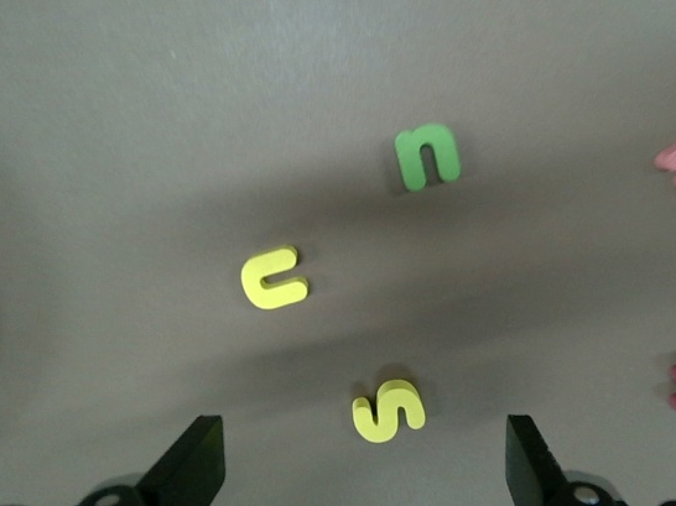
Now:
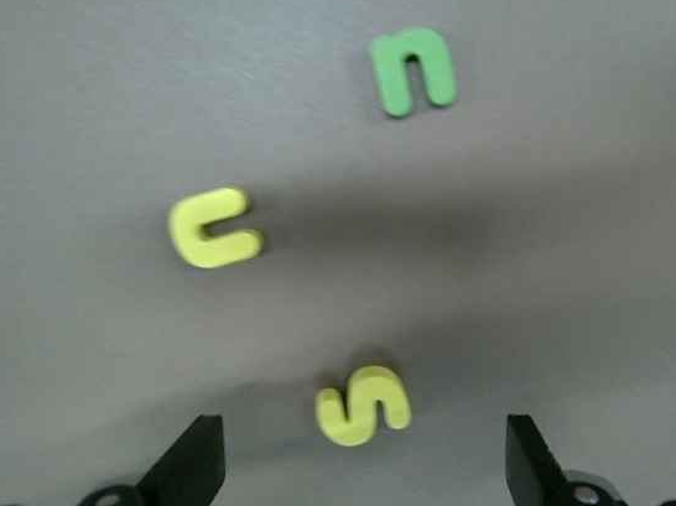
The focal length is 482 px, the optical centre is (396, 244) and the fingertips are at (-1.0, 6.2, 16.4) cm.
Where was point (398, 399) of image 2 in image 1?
[416, 406]
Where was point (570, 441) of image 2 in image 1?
[553, 437]
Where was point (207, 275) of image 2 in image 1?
[266, 313]
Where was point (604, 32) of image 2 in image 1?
[578, 119]
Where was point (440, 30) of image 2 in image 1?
[448, 124]
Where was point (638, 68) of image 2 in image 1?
[605, 145]
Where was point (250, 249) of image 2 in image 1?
[301, 294]
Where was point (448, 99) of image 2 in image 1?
[454, 177]
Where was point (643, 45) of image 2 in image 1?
[609, 127]
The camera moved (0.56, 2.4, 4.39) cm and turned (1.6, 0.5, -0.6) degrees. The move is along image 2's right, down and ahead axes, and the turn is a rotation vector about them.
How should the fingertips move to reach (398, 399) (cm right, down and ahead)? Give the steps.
Match in image 1: (416, 406)
Lens distortion: small
Corrected for the turn = (416, 406) rotated by (-1.6, -0.5, 0.6) degrees = (410, 421)
Shift in y = 421 - 399 = 22 px
Pixels from centre = 421 - 244 = 177 px
Depth = (focal length * move down - pixels from centre * move ahead) / shift = (482 * 2.4 - 177 * 4.39) / 22 = (1156.8 - 777.03) / 22 = 379.77 / 22 = 17.3 cm
Right of the camera = (x - centre x) * depth / focal length = (398 - 396) * 17.3 / 482 = 0.1 cm
Down from the camera = (y - centre y) * depth / focal length = (399 - 244) * 17.3 / 482 = 5.6 cm
Offset = (right, down, depth) - fingertips = (0.1, 5.6, 17.3) - (-1.0, 6.2, 16.4) = (1.1, -0.6, 0.9) cm
If I closed now, would that point be between the fingertips? maybe
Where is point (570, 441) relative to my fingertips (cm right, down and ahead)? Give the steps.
Match in image 1: (553, 437)
Lens distortion: small
Corrected for the turn = (553, 437) rotated by (-1.6, -0.5, 0.6) degrees = (548, 454)
Shift in x = 548 - 570 = -22 px
Pixels from centre = 548 - 396 = 152 px
Depth = (focal length * move right - pixels from centre * move ahead) / shift = (482 * 0.56 - 152 * 4.39) / (-22) = (269.92 - 667.28) / (-22) = -397.36 / (-22) = 18.1 cm
Right of the camera = (x - centre x) * depth / focal length = (570 - 396) * 18.1 / 482 = 6.5 cm
Down from the camera = (y - centre y) * depth / focal length = (441 - 244) * 18.1 / 482 = 7.4 cm
Offset = (right, down, depth) - fingertips = (6.5, 7.4, 18.1) - (-1.0, 6.2, 16.4) = (7.5, 1.2, 1.7) cm
If I closed now, would that point be between the fingertips? no
